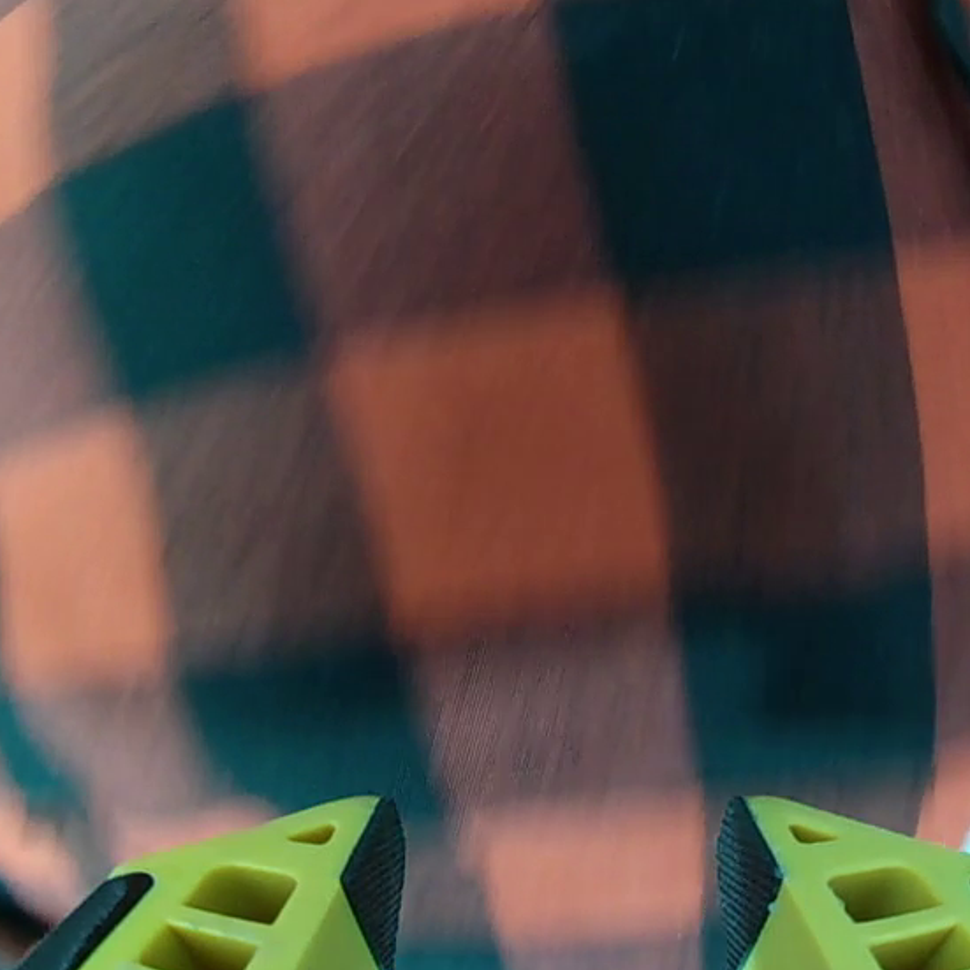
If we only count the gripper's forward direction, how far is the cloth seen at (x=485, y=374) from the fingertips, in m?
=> Approx. 0.034 meters.
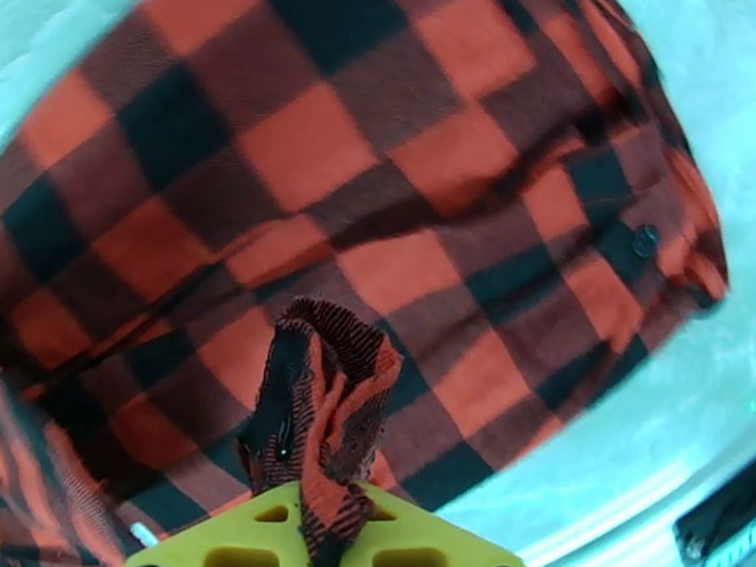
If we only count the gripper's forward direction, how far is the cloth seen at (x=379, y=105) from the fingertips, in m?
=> Approx. 0.140 meters.
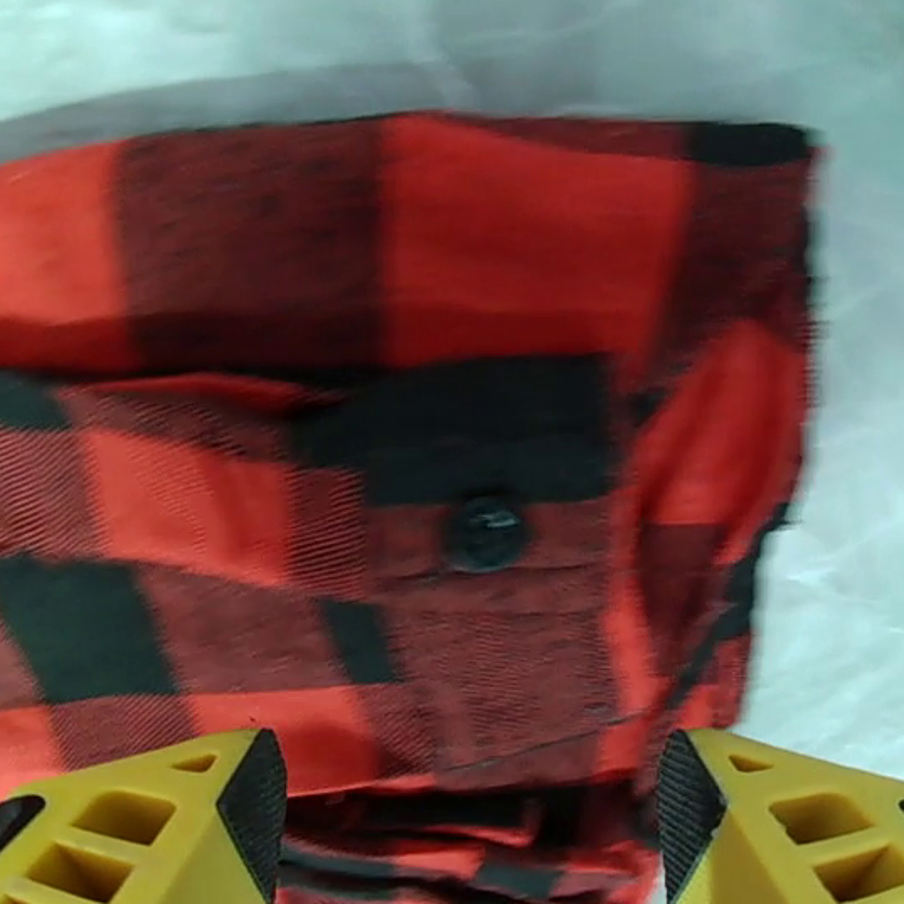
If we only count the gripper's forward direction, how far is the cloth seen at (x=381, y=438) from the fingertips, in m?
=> Approx. 0.030 meters.
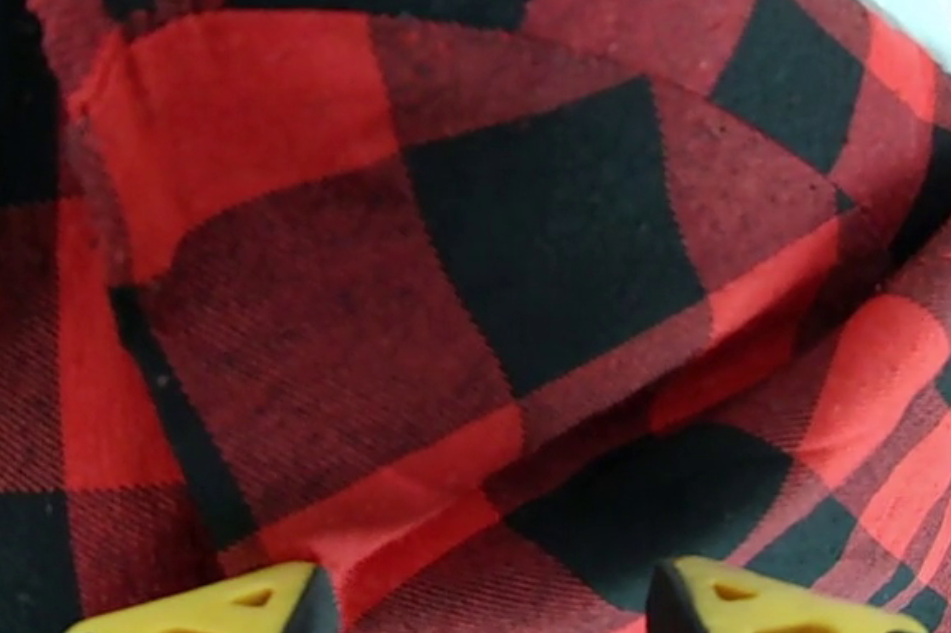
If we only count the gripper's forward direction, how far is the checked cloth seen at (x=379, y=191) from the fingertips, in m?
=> Approx. 0.025 meters.
